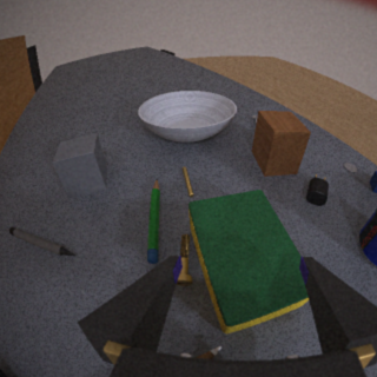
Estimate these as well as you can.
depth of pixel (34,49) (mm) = 1408
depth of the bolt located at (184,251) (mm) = 191
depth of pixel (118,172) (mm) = 293
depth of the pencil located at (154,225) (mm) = 215
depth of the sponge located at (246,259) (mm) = 153
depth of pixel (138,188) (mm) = 268
